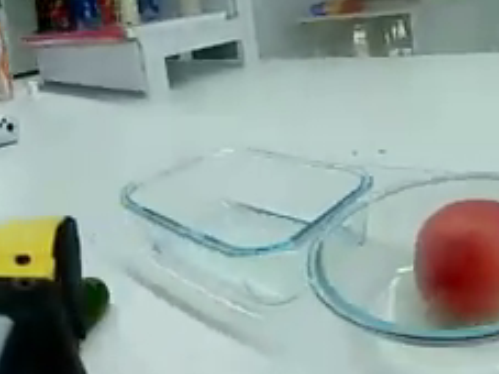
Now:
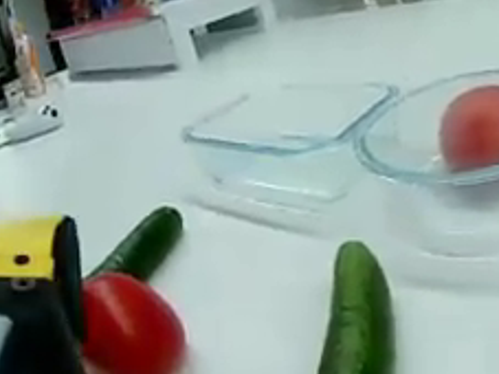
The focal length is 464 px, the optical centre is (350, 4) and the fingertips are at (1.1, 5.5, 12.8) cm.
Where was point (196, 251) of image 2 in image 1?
[122, 336]
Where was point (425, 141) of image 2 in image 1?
[396, 248]
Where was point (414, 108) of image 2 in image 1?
[388, 211]
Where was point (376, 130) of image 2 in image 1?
[339, 235]
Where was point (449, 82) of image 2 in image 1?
[433, 184]
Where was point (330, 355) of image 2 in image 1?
out of view
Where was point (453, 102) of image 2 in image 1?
[436, 213]
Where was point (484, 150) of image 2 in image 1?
[465, 286]
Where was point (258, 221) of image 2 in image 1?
[193, 311]
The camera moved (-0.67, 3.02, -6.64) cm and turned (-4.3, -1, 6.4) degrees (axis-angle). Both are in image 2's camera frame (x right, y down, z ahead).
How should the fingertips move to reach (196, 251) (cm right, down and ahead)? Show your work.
Same point in image 1: (122, 336)
Lens distortion: too large to triangulate
Depth by eye ~ 31.1 cm
Right of the camera ~ -12.0 cm
Down from the camera ~ 19.3 cm
Offset = (right, down, depth) - fingertips = (-12.0, 19.3, 31.1) - (1.1, 5.5, 12.8) = (-13.1, 13.8, 18.3) cm
Between the fingers? no
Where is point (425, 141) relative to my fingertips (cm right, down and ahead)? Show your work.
Same point in image 1: (396, 248)
Lens distortion: too large to triangulate
Depth by eye ~ 37.8 cm
Right of the camera ~ 6.4 cm
Down from the camera ~ 11.6 cm
Offset = (right, down, depth) - fingertips = (6.4, 11.6, 37.8) - (1.1, 5.5, 12.8) = (5.3, 6.1, 25.0) cm
Between the fingers? no
